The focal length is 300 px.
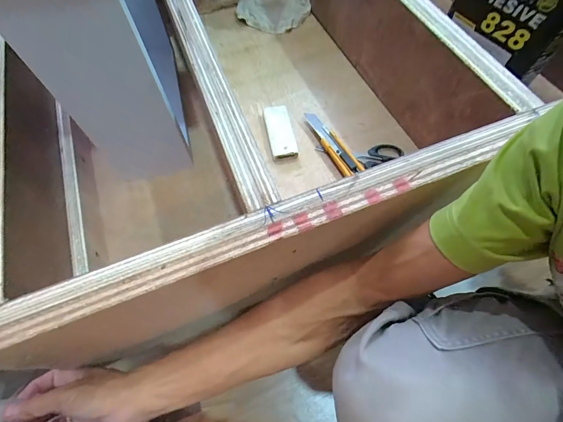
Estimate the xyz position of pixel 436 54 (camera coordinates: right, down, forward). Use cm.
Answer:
(19.5, -19.6, 38.0)

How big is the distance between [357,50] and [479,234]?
0.412 metres

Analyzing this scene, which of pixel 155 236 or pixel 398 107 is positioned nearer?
pixel 155 236

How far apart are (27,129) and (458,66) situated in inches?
20.98

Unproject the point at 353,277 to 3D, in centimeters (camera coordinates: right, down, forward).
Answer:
(7.5, 7.0, 31.6)

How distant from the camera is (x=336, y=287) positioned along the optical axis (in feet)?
1.037

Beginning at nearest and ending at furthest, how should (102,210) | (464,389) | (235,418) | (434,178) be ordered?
(464,389) → (434,178) → (102,210) → (235,418)

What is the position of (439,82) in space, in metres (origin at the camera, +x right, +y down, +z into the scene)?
(0.205, -0.166, 0.391)

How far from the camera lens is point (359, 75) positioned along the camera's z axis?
1.768 feet

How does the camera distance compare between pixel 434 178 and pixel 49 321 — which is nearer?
pixel 49 321

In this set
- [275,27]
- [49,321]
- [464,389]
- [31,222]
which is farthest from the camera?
[275,27]

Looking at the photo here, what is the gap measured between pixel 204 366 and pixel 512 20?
59.6 centimetres

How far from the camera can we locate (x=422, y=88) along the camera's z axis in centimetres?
42.2

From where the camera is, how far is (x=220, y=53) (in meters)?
0.582

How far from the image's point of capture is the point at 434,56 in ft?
1.259

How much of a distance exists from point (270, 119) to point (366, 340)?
363 millimetres

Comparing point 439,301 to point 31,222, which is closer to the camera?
point 439,301

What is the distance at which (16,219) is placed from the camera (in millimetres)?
340

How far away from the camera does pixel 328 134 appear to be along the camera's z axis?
0.483 metres

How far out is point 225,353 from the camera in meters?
0.311

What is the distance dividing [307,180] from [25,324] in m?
0.351

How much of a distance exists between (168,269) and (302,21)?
0.557m

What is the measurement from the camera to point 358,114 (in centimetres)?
50.6
